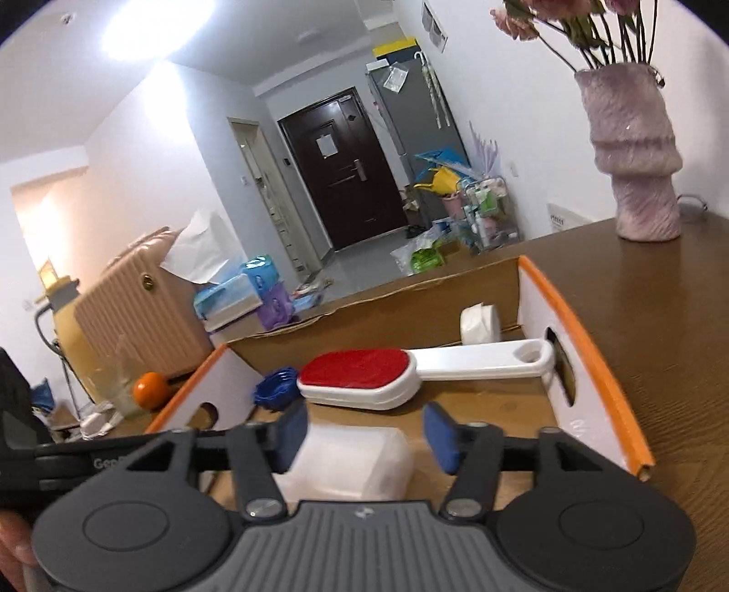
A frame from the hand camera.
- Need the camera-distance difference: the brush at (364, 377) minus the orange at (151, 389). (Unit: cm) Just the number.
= -18
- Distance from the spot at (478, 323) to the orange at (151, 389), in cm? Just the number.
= 48
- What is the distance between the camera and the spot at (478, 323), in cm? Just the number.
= 25
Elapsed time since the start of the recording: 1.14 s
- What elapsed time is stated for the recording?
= 1.14 s
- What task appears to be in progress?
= The gripper appears to be reaching towards the items in an open box.
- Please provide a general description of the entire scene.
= A dark gripper is positioned in front of an open box on a brown table, and the box holds several items, including one with a white handle and a red top. A pinkish vase with flowers stands on the right, while a tissue pack and a ribbed tan object are on the left. A dark door and a tall grey appliance are visible in the background of the white-walled room.
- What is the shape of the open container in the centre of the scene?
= Rectangular, with low sides
